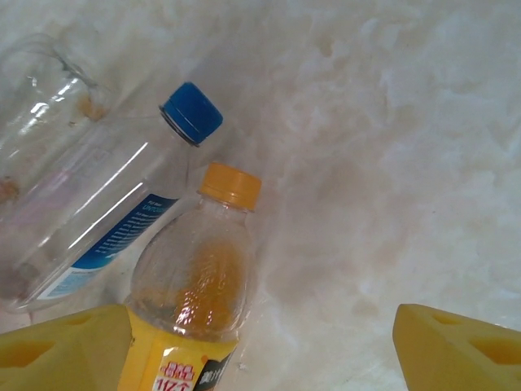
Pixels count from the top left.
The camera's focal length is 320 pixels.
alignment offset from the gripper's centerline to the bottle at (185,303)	left: 3cm, down: 3cm
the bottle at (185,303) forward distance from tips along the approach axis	4cm
